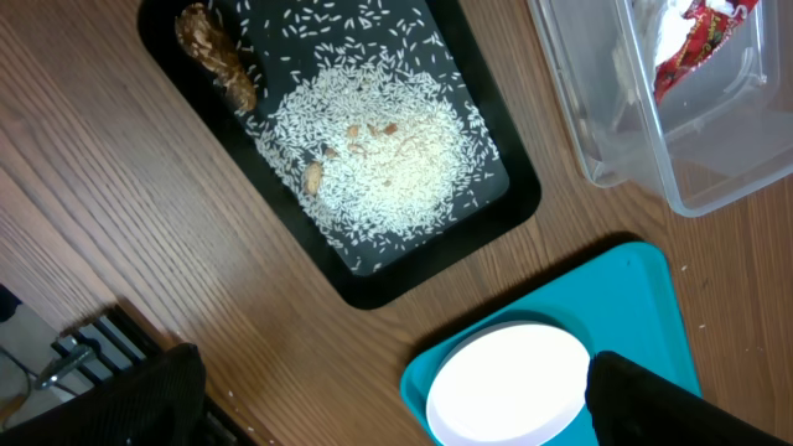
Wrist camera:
lateral correction for the black tray at 369,291 ... left
lateral correction for the teal tray at 610,301 ... right
the teal tray at 610,301 distance from viewpoint ... 432 millimetres
